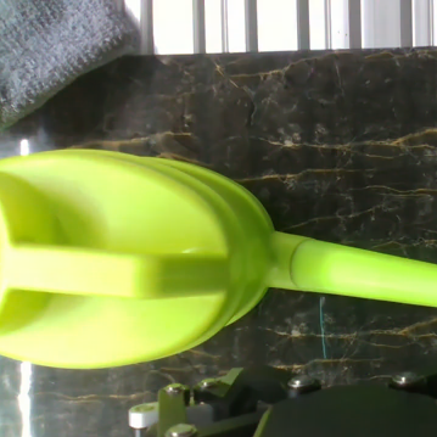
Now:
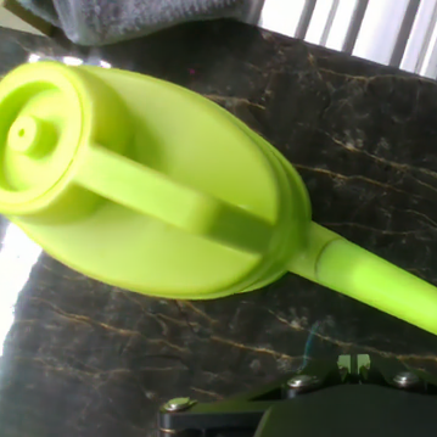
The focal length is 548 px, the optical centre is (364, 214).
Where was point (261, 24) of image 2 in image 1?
[157, 51]
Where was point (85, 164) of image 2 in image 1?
[14, 267]
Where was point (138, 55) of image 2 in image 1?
[47, 122]
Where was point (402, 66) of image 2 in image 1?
[312, 45]
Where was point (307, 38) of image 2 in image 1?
[208, 48]
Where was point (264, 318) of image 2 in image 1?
[264, 337]
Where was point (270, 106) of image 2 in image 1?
[196, 130]
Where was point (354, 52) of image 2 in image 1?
[261, 49]
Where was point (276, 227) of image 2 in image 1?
[231, 257]
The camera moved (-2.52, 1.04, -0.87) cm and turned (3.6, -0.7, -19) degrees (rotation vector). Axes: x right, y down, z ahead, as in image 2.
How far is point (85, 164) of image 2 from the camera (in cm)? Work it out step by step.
Match in image 1: (14, 267)
Lens distortion: small
Corrected for the turn = (14, 267) rotated by (-3.6, 0.7, 19) degrees = (19, 185)
Disparity in x = 19 - 85 = -66 px
Pixels from centre = 19 - 364 = -345 px
Depth = (focal length · move right - pixels from centre · move ahead) / disparity = (548 · (-2.52) - (-345) · (-0.87)) / (-66) = (-1380.96 - 300.15) / (-66) = -1681.11 / (-66) = 25.5 cm
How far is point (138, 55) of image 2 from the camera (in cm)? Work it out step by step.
Match in image 1: (47, 122)
Lens distortion: small
Corrected for the turn = (47, 122) rotated by (-3.6, 0.7, 19) degrees = (101, 62)
Disparity in x = 101 - 138 = -37 px
Pixels from centre = 101 - 364 = -263 px
Depth = (focal length · move right - pixels from centre · move ahead) / disparity = (548 · (-2.52) - (-263) · (-0.87)) / (-37) = (-1380.96 - 228.81) / (-37) = -1609.77 / (-37) = 43.5 cm
